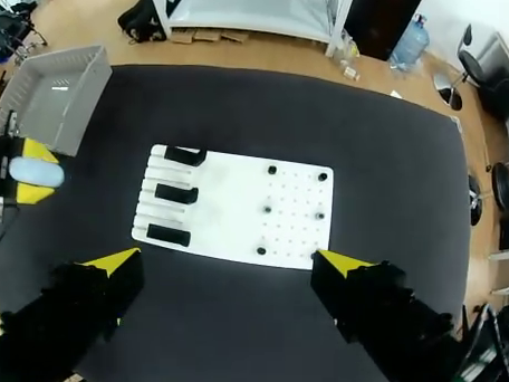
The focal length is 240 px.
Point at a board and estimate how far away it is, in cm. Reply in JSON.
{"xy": [282, 212], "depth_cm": 33.8}
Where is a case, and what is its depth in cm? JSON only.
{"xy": [37, 172], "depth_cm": 14.6}
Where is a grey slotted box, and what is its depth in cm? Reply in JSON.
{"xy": [58, 95], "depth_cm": 45.1}
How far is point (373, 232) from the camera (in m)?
0.324
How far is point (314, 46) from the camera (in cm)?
139.0
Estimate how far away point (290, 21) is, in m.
1.275
